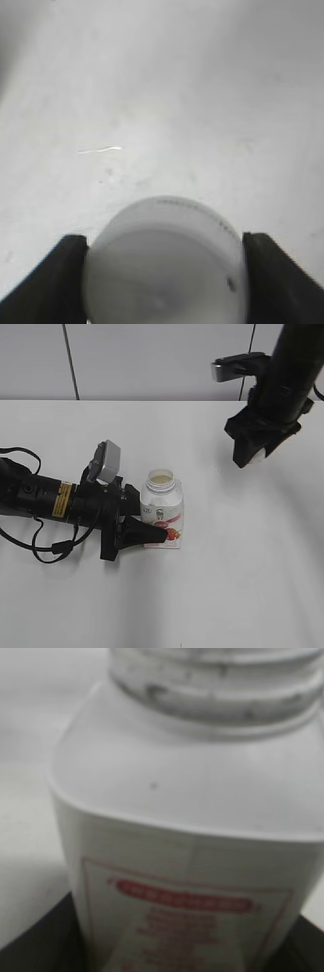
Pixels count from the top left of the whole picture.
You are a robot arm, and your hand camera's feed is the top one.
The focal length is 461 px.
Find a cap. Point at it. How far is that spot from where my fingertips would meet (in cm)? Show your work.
Where the fingertips would meet: at (166, 268), depth ≈ 12.1 cm
Cap: at (165, 283), depth ≈ 9.6 cm
Forward = object depth - fingertip depth = 9.6 - 12.1 = -2.5 cm
Right of the fingertips ≈ 0.0 cm
Down from the fingertips ≈ -0.2 cm
Straight-line distance = √(forward² + right² + down²) = √((-2.5)² + 0.0² + (-0.2)²) = 2.5 cm
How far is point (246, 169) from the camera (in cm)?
21.9
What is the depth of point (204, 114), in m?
0.213
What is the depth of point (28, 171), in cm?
23.2
